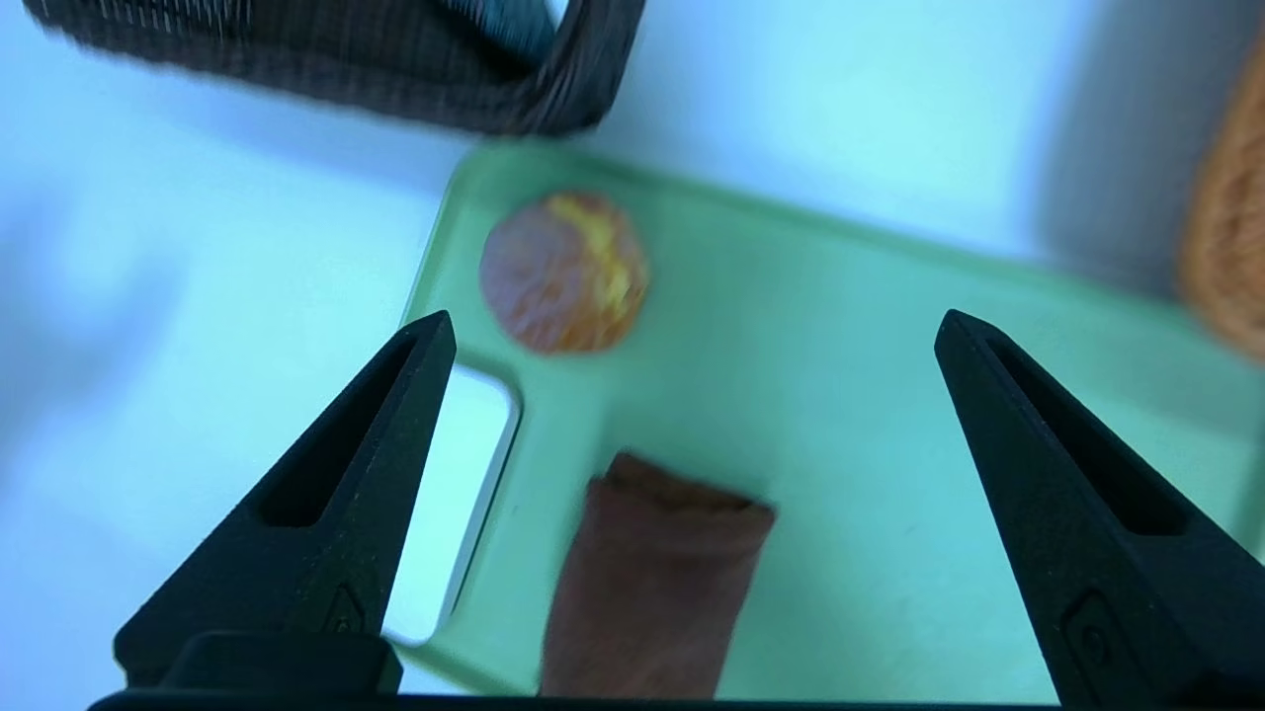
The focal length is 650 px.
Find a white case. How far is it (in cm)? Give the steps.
Position in the image: (451, 494)
Opposite edges: (413, 646), (490, 375)
Span in the image = sqrt((490 - 413)^2 + (646 - 375)^2) = 282 px
True span: about 13.3 cm
Depth = focal length * true span / span in the image = 650 * 13.3 / 282 = 30.7 cm
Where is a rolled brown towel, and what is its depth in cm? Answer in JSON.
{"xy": [651, 584], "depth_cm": 24.1}
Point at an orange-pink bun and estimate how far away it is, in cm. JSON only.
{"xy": [564, 272], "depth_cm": 27.4}
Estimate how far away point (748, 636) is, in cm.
29.1
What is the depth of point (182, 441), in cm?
36.6
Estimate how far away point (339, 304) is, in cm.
36.1
